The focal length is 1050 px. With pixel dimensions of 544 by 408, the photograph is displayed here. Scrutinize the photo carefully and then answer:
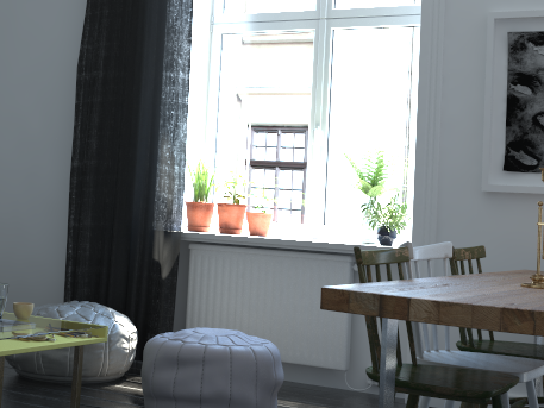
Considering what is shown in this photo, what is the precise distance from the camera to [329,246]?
5.57 meters

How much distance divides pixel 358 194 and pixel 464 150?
3.07ft

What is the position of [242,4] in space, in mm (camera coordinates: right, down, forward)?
(-184, -1247, 6460)

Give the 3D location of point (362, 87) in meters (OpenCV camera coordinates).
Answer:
(0.52, -0.68, 6.08)

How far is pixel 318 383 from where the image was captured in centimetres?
574

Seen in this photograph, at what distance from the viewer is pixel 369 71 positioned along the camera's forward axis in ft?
19.9

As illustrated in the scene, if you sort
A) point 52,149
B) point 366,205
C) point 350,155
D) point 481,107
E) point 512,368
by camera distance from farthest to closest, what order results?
point 52,149, point 350,155, point 366,205, point 481,107, point 512,368

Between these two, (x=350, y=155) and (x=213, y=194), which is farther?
(x=213, y=194)

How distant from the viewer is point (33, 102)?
21.6ft

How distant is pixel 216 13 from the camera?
653cm

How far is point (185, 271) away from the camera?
6155 millimetres

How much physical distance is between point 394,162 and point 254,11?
1.32 metres

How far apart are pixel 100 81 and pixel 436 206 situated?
215 centimetres

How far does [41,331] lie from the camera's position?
29.5ft

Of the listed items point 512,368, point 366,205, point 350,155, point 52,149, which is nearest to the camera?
point 512,368

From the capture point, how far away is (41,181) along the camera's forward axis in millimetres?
6534

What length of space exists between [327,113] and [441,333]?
1.53m

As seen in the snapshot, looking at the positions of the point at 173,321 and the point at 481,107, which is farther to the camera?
the point at 173,321

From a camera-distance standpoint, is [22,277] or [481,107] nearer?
[481,107]

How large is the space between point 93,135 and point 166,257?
89 cm

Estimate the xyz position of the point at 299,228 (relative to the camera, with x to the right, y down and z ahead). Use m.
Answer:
(0.16, 0.14, 6.22)

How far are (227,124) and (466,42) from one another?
1.76 m

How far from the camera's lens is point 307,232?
20.3ft
